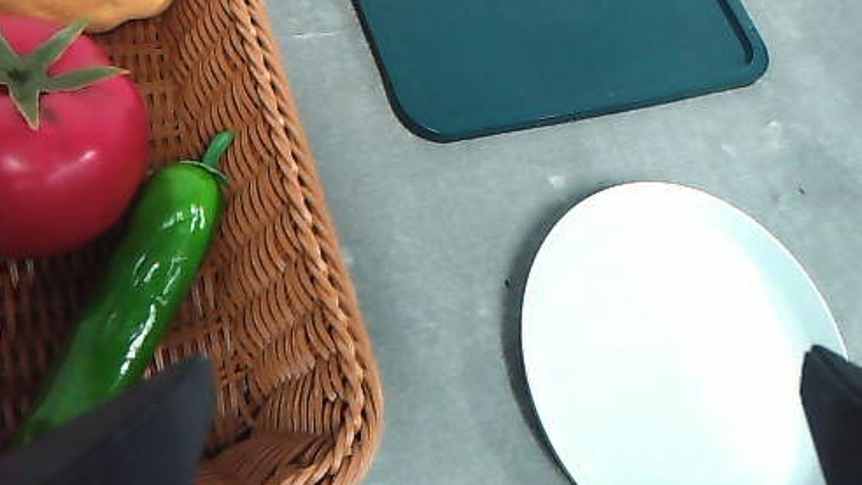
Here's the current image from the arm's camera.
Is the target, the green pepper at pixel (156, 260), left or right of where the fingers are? left
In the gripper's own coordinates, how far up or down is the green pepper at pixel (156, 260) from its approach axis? down: 58 millimeters
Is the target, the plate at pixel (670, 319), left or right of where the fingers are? right
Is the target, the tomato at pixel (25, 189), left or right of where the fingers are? left
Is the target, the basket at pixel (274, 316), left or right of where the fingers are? left
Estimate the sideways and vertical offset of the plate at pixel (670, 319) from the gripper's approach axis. right: 81 millimeters, then down: 139 millimeters
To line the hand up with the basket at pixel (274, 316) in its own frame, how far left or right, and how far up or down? left: 90 millimeters, then down: 82 millimeters
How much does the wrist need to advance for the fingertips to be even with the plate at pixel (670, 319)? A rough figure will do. 254 millimeters
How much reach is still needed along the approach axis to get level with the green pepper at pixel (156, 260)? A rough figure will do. 157 millimeters
